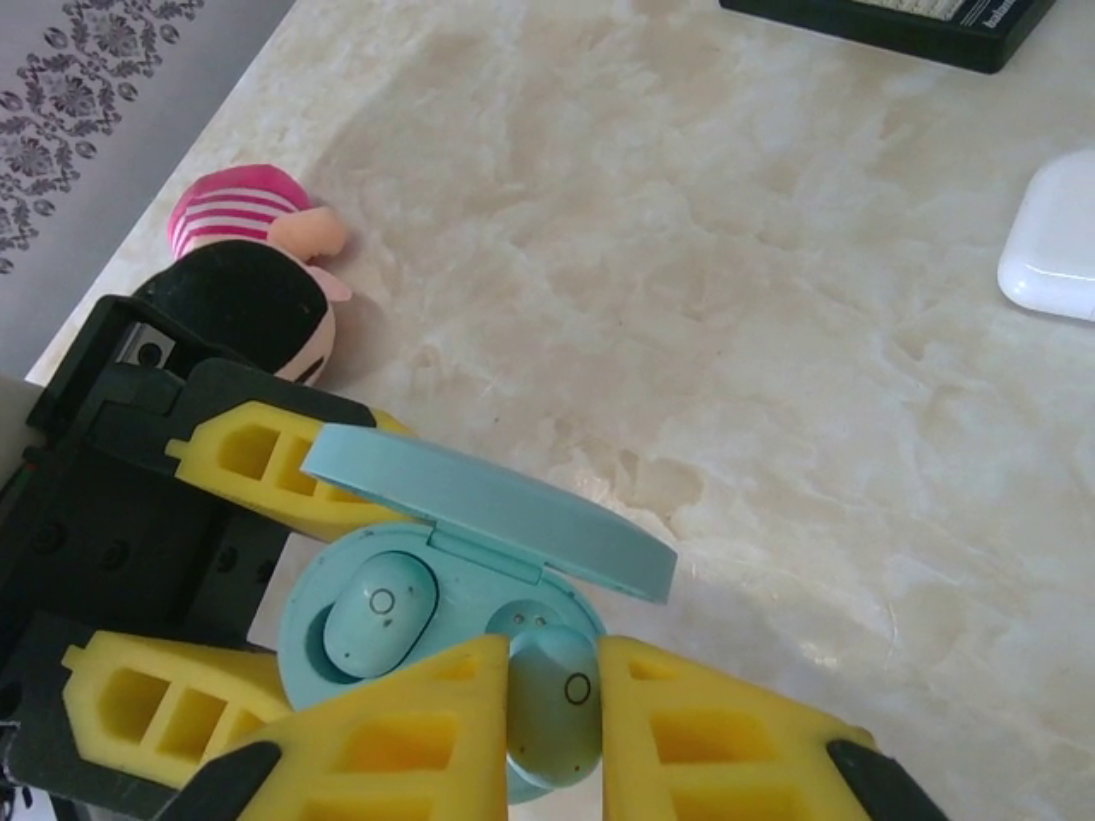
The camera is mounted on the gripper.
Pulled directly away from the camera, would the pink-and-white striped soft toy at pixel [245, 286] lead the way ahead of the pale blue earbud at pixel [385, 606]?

yes

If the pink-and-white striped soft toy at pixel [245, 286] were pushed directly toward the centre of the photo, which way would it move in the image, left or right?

right

